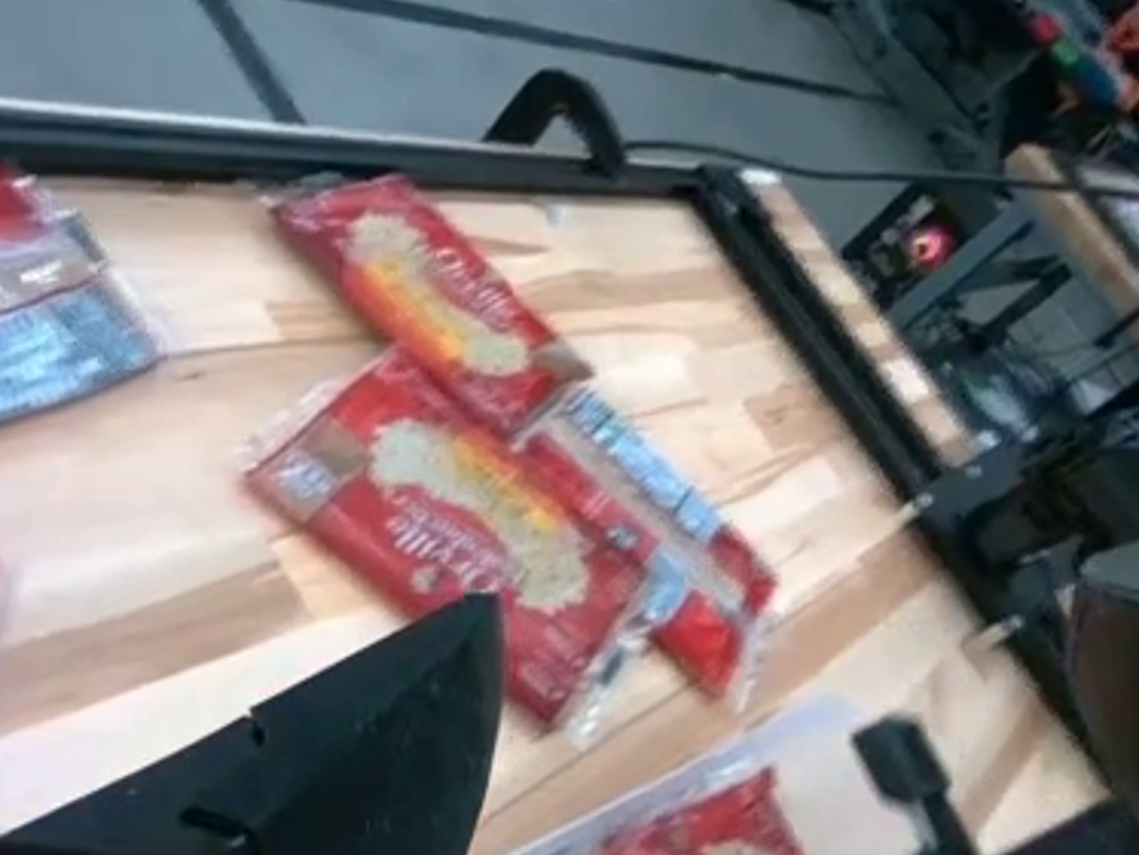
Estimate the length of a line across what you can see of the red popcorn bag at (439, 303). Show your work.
True span ≈ 15.9 cm
Opposite edges: (326, 190), (544, 408)
Span in the image = √((544 - 326)² + (408 - 190)²) = 308 px
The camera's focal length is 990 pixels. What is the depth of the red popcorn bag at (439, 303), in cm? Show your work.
Distance = focal length × true span / span in the image = 990 × 15.9 / 308 = 51.1 cm
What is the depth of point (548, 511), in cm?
48.5
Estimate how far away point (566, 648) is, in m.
0.444
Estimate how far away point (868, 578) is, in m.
0.685
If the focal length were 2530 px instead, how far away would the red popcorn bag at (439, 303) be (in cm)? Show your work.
Distance = focal length × true span / span in the image = 2530 × 15.9 / 308 = 130.6 cm
